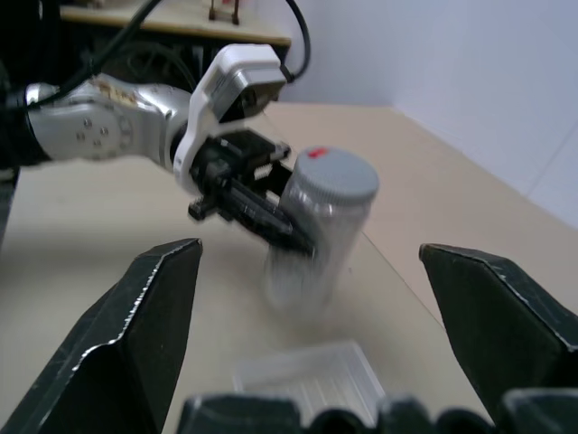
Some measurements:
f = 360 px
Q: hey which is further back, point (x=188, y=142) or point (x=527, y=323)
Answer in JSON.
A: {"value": "point (x=188, y=142)"}
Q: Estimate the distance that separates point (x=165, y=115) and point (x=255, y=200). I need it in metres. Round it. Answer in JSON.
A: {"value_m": 0.10}
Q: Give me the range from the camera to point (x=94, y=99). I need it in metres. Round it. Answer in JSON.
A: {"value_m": 0.26}
